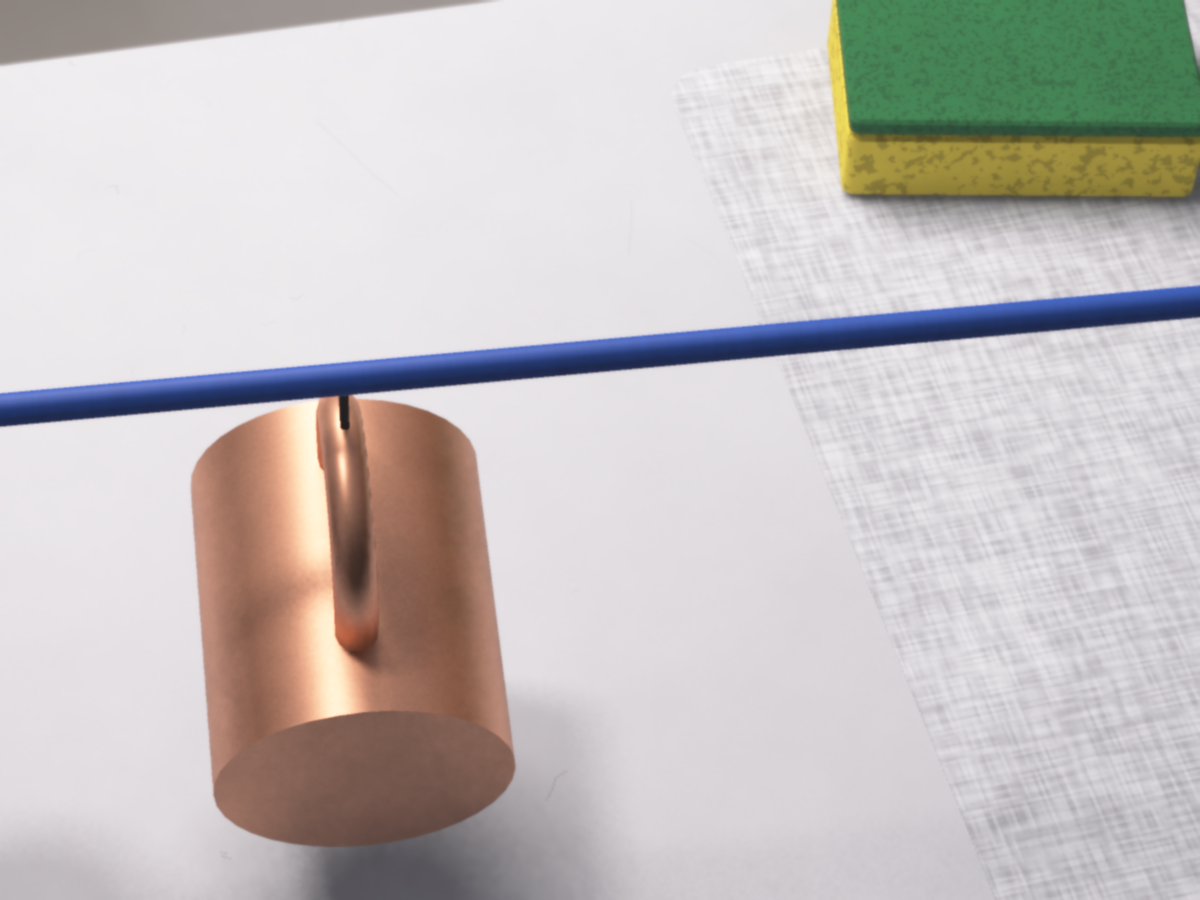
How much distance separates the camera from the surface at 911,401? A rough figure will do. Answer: around 95 centimetres
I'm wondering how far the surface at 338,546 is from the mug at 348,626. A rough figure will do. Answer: around 2 centimetres
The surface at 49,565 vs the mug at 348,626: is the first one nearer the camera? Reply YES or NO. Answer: NO
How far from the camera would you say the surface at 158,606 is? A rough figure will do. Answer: around 89 centimetres
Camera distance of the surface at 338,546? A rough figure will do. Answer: around 73 centimetres
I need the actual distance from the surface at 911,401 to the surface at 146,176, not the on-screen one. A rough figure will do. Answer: around 24 centimetres
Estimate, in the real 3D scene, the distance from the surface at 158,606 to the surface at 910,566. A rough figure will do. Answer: around 20 centimetres
